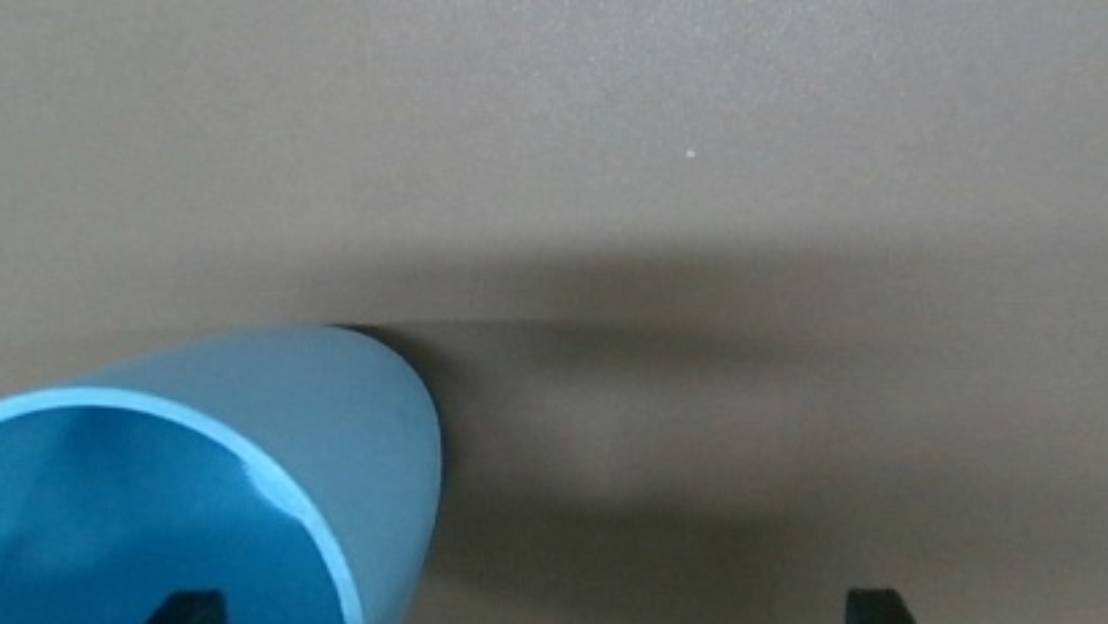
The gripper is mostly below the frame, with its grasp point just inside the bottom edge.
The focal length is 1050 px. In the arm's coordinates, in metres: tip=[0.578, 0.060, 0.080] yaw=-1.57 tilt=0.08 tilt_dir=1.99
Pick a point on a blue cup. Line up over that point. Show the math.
Blue cup: pixel (85, 530)
Going straight down, the gripper lands at: (590, 430)
Gap right in the image ~ -0.098 m
Gap up in the image ~ -0.005 m
Image right, in the arm's axes = (cos(yaw), sin(yaw)) = (cos(-1.57), sin(-1.57)) = (0.001, -1.000)
Image up, in the arm's axes = (-sin(yaw), cos(yaw)) = (1.000, 0.001)
Move = gap right * image right + gap up * image up = -0.098 * (0.001, -1.000) + (-0.005) * (1.000, 0.001) = (-0.005, 0.098) m
Target = tip + move = (0.578, 0.060) + (-0.005, 0.098) = (0.573, 0.158) m
Length of the move = sqrt((-0.005)**2 + 0.098**2) = 0.098 m
Lined up to begin with (within 0.02 m)? 0.098 >= 0.02, so no
